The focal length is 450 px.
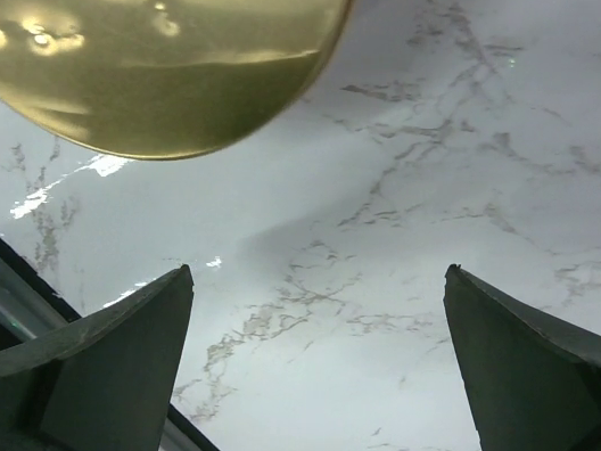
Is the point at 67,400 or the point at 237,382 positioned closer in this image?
the point at 67,400

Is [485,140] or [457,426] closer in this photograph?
[485,140]

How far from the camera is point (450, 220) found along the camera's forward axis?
16.3 centimetres

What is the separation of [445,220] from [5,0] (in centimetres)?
14.0

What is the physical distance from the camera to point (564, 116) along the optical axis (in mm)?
135

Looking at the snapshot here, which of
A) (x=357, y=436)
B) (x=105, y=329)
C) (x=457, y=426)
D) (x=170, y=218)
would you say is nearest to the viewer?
(x=105, y=329)

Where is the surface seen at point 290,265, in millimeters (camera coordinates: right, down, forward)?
(-4, 17, 189)

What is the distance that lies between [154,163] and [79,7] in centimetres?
9.9

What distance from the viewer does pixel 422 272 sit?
17.9 cm

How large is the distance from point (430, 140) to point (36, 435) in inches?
5.10

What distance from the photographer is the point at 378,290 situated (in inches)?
7.41

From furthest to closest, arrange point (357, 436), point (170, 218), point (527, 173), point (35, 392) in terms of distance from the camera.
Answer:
point (357, 436)
point (170, 218)
point (527, 173)
point (35, 392)

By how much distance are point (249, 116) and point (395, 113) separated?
0.08 metres

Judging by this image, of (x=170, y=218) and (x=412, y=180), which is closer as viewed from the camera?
(x=412, y=180)

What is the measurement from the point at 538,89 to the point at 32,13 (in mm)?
132

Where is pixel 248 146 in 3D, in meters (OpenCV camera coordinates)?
(-0.019, -0.029, 0.162)

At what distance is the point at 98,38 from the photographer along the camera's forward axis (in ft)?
0.26

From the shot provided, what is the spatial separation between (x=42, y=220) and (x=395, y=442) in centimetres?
21.3

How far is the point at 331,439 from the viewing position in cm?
25.6

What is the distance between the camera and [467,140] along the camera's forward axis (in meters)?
0.14

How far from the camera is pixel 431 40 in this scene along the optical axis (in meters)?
0.13

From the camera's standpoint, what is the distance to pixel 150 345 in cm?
11.5

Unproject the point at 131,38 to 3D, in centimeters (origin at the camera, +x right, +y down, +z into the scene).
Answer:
(-3.0, -3.3, 7.9)
